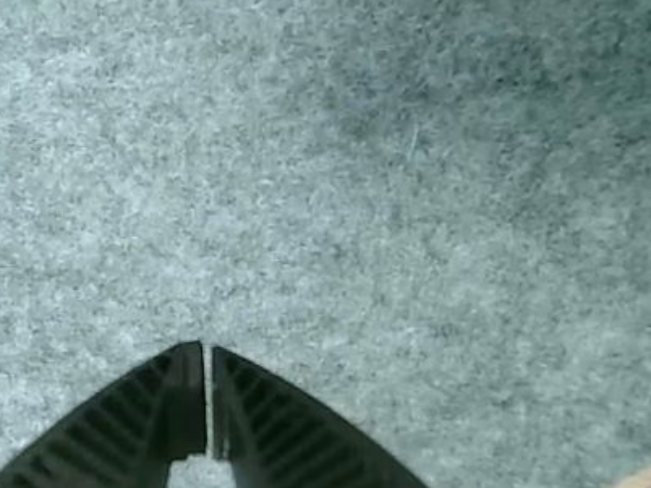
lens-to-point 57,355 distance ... 202 mm
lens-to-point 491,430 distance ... 204 mm
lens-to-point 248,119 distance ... 178 mm
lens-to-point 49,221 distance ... 189 mm
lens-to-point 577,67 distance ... 173 mm
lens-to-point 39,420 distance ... 209 mm
